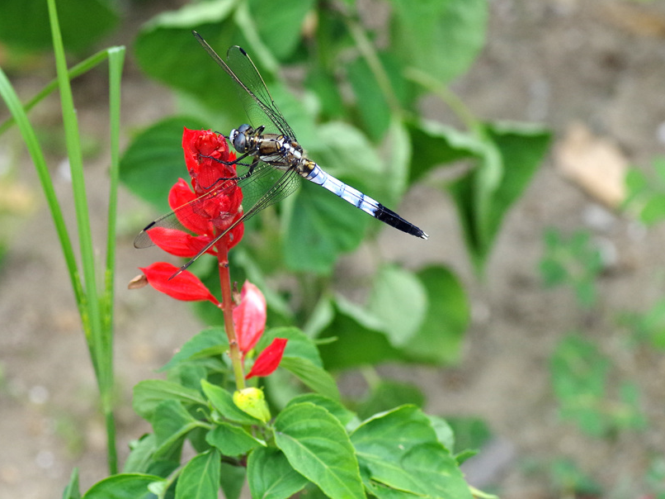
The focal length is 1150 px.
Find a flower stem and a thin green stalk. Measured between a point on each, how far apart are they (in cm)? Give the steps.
Flower stem: pixel (228, 311), depth ~ 25.0 cm
Thin green stalk: pixel (110, 257), depth ~ 26.7 cm
Offset across the image ~ 3.0 cm
Depth offset = 26.7 - 25.0 = 1.7 cm
Total distance = sqrt(offset across the image**2 + depth offset**2) = sqrt(3.0**2 + 1.7**2) = 3.4 cm
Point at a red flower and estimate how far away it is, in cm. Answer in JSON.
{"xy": [198, 214], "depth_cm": 24.7}
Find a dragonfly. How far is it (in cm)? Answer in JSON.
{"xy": [267, 159], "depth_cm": 31.0}
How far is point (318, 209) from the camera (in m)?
0.42
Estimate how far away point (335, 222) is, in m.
0.42
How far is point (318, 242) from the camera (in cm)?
41.8
